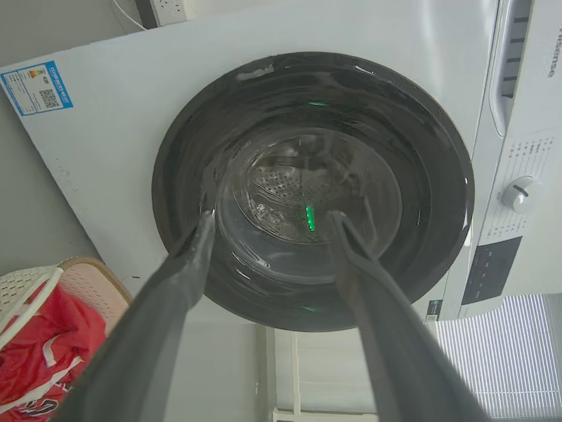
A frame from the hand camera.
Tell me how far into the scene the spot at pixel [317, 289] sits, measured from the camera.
Approx. 56.5 cm

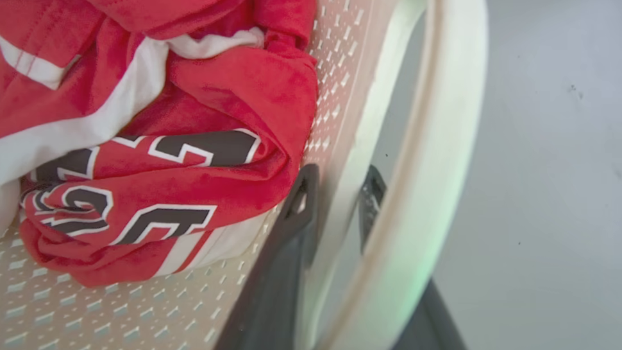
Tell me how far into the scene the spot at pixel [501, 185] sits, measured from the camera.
Approx. 30.7 cm

